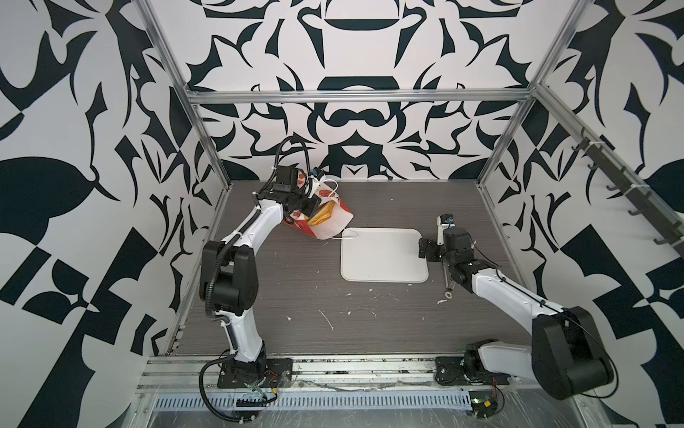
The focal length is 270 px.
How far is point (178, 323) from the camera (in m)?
0.89
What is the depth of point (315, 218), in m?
1.03
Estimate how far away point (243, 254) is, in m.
0.49
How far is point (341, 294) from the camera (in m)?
0.90
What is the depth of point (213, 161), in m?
1.16
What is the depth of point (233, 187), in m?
1.23
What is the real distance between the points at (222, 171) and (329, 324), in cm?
80.2
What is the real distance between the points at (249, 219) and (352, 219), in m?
0.54
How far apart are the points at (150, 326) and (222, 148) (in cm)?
69.4
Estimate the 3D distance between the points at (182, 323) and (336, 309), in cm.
49.1
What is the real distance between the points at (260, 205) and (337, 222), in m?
0.46
